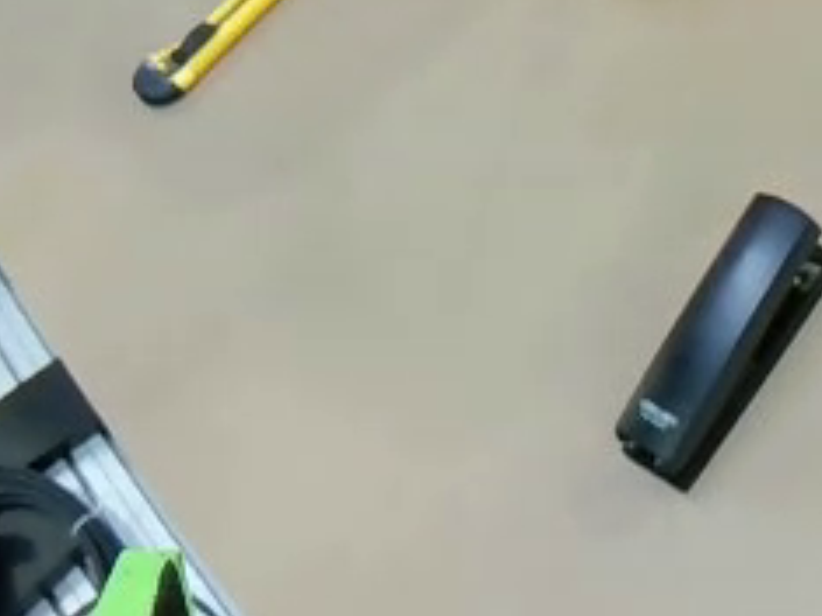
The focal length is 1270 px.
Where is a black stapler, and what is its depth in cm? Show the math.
Pixel: (774, 271)
Edges: (642, 465), (807, 217)
Span in the image = √((807 − 642)² + (465 − 217)²) = 298 px
True span ≈ 11.6 cm
Distance = focal length × true span ÷ span in the image = 1270 × 11.6 ÷ 298 = 49.4 cm
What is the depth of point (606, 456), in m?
0.518
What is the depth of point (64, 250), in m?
0.663
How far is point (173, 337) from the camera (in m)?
0.611
